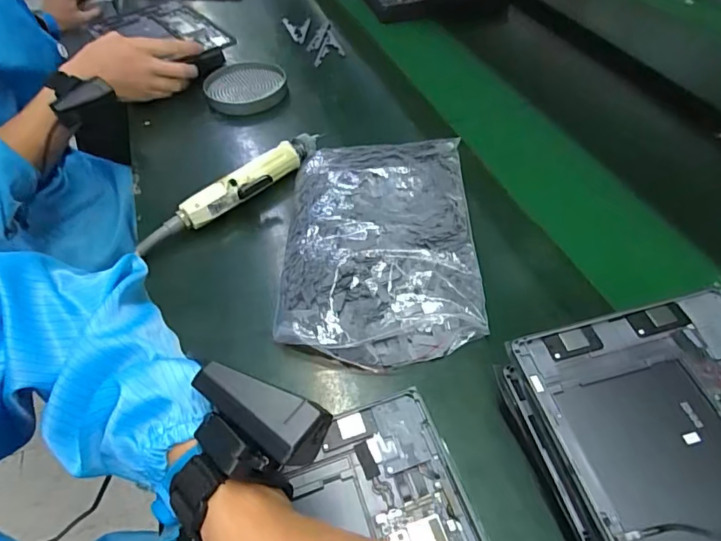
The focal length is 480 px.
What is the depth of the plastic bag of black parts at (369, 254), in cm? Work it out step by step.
Edges: (381, 145), (381, 371)
Real size ~ 22.2 cm
Apparent size = 371 - 145 = 226 px
Depth = focal length * real size / apparent size = 480 * 22.2 / 226 = 47.2 cm
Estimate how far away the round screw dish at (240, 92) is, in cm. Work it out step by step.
Edges: (203, 92), (287, 85)
Real size ~ 12.0 cm
Apparent size = sqrt((287 - 203)**2 + (92 - 85)**2) = 84 px
Depth = focal length * real size / apparent size = 480 * 12.0 / 84 = 68.6 cm
